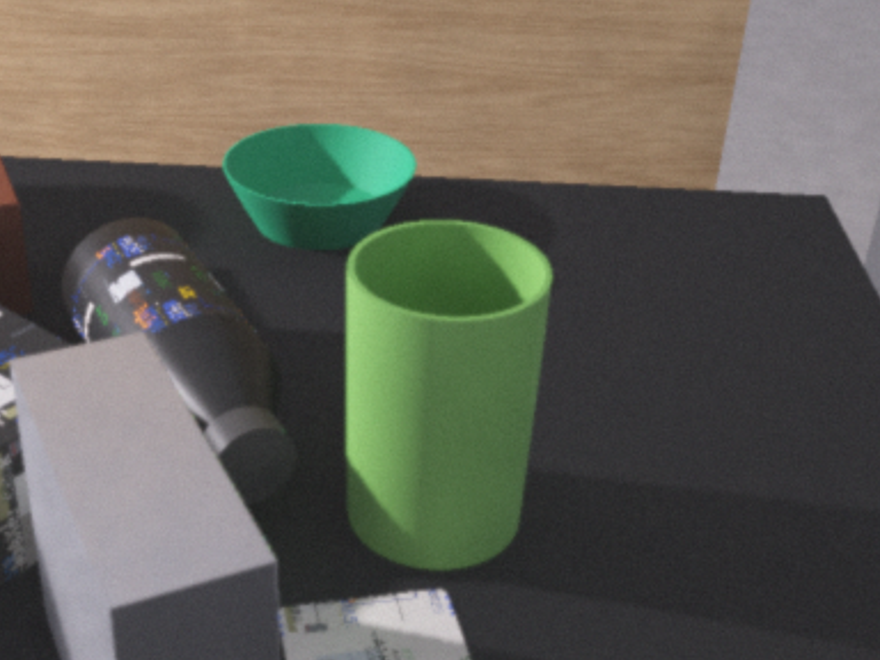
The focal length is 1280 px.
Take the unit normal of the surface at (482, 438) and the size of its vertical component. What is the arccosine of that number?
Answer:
89 deg.
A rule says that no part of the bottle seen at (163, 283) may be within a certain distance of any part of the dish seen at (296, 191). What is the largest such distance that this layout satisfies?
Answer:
0.062 m.
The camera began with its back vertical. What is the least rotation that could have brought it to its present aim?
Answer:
32 deg.
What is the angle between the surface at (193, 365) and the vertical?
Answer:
56 deg.
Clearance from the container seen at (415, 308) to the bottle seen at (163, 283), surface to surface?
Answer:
0.017 m.
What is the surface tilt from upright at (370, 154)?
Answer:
26 deg.
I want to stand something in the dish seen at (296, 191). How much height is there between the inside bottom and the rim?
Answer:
0.026 m.
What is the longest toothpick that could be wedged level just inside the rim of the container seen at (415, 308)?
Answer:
0.058 m.
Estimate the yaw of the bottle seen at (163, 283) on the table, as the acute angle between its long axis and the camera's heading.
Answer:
31 deg.
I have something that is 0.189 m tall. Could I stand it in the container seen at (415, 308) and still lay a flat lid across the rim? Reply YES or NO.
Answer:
NO.
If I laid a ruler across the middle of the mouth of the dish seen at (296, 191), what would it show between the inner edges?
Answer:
0.089 m.
